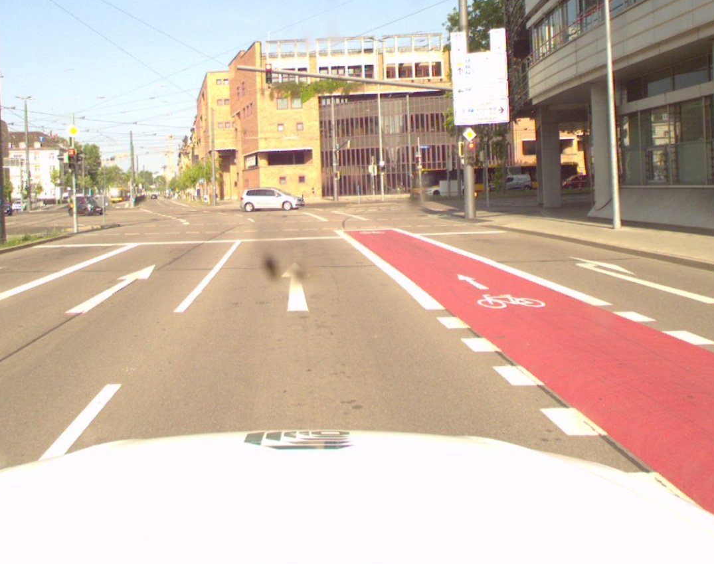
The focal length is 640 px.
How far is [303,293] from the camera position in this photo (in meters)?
9.26

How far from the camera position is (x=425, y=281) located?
10320mm

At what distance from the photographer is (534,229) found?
19.0 metres

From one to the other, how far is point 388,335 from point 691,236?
10891 mm

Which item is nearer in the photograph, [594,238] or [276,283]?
[276,283]

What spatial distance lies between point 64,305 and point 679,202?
14.9 meters

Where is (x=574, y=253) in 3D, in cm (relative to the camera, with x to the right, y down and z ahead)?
(438, -65, 1388)

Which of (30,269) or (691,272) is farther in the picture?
(30,269)

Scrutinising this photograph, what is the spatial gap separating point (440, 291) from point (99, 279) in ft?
18.8

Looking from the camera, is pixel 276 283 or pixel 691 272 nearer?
pixel 276 283

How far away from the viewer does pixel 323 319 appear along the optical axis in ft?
24.6

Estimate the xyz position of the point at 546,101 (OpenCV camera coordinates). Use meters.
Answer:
(7.14, -6.87, 24.82)

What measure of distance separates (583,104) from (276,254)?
1912 centimetres

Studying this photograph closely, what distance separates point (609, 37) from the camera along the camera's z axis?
17152mm

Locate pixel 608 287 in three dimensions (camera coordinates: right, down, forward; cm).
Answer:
(348, 2, 963)

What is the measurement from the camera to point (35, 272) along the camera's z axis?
11.7m

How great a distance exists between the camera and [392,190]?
78225mm

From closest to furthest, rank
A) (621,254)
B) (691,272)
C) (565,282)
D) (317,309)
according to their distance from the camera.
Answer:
(317,309)
(565,282)
(691,272)
(621,254)

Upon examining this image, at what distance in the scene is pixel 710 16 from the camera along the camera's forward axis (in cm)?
1370

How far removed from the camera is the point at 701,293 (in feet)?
29.7

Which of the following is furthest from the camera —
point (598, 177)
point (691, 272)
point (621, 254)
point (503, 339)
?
point (598, 177)

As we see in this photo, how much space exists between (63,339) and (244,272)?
519 centimetres

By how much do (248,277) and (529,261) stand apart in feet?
17.6
